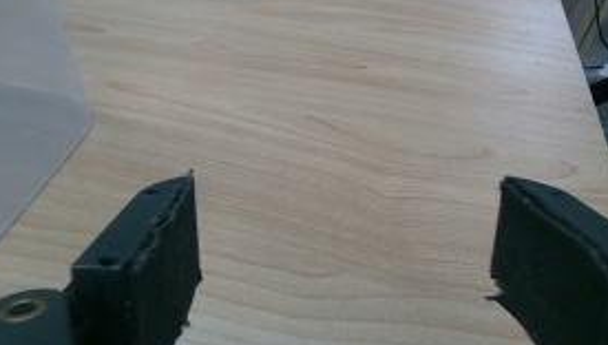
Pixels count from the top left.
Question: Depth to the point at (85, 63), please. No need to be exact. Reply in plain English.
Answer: I'd estimate 12 in.

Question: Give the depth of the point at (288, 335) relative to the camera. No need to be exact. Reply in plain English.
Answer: I'd estimate 7 in.

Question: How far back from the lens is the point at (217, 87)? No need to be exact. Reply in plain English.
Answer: Roughly 11 in.

